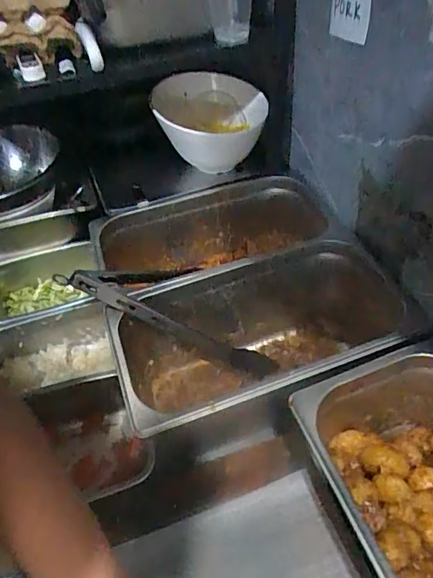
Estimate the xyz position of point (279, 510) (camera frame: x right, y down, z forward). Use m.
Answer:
(0.061, 0.218, 0.481)

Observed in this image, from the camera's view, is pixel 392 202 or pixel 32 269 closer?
pixel 392 202

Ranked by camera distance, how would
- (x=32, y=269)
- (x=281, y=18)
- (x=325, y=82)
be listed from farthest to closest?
1. (x=32, y=269)
2. (x=281, y=18)
3. (x=325, y=82)

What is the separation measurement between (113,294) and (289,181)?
1.112ft

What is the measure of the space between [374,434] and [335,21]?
44.9cm

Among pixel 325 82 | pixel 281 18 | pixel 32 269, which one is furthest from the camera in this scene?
pixel 32 269

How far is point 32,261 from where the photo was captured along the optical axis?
72.0 centimetres

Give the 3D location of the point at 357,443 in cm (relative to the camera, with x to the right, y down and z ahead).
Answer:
(14.3, 15.6, 49.0)

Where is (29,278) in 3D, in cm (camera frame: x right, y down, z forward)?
(-29.3, -1.7, 73.0)

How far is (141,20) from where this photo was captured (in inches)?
24.91

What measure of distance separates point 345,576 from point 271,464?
0.121 meters

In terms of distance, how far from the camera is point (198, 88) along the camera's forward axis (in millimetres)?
737

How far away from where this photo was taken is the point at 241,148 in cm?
65.3

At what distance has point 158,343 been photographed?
0.589 m

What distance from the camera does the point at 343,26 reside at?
1.630ft

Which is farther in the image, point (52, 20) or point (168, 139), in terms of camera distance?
point (168, 139)

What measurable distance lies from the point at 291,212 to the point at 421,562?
1.560ft

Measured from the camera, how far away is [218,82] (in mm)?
736

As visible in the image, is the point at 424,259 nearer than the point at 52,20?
Yes

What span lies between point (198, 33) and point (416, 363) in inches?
19.38

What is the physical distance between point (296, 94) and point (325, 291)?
27.2cm

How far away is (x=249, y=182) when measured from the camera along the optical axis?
2.368 feet

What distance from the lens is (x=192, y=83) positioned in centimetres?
72.8
